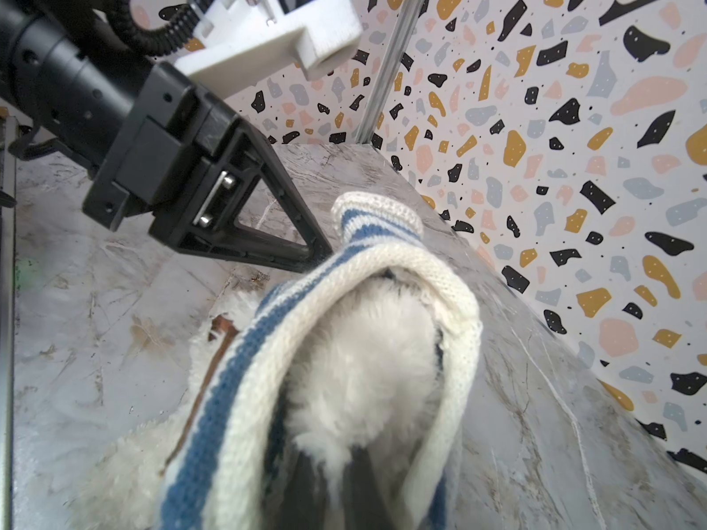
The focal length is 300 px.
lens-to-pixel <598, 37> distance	0.485 m
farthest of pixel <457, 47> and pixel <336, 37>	pixel <457, 47>
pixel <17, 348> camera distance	0.262 m
